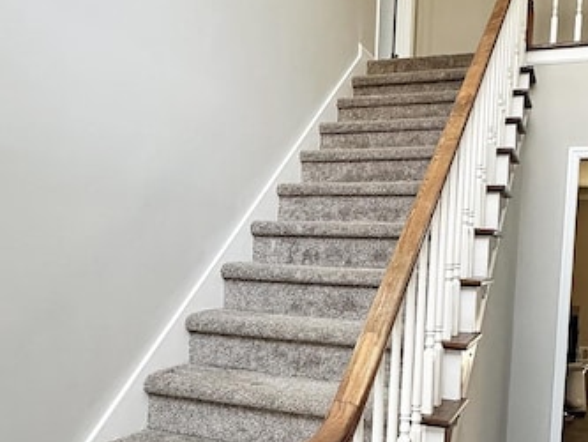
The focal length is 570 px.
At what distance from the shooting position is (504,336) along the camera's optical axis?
2.99m

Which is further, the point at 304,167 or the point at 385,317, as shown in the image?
the point at 304,167

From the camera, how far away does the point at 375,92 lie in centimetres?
385

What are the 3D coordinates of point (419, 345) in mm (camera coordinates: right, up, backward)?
(339, -333, -1488)

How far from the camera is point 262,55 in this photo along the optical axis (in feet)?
9.70

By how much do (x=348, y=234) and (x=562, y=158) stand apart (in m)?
1.55

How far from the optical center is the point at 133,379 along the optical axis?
2.13m

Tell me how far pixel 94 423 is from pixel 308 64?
7.56ft

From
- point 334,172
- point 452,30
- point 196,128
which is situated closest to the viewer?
point 196,128

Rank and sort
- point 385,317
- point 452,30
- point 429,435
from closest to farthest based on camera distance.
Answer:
1. point 385,317
2. point 429,435
3. point 452,30

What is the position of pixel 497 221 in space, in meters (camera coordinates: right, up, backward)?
(0.85, 0.00, -2.31)

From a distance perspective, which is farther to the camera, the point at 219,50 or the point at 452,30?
the point at 452,30

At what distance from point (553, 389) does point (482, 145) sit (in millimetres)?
1880

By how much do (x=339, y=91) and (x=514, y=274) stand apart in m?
1.64

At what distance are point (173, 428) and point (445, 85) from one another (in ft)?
8.54

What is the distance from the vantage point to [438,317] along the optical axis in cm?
167

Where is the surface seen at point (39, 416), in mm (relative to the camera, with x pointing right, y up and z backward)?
(-769, -598, -1791)

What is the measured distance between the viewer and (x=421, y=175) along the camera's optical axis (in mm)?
2905

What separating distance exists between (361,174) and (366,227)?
0.56 meters

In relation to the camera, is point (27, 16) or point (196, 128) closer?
point (27, 16)

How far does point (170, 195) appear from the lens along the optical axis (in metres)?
2.33

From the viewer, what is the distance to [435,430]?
60.6 inches

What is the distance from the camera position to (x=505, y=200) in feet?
8.44
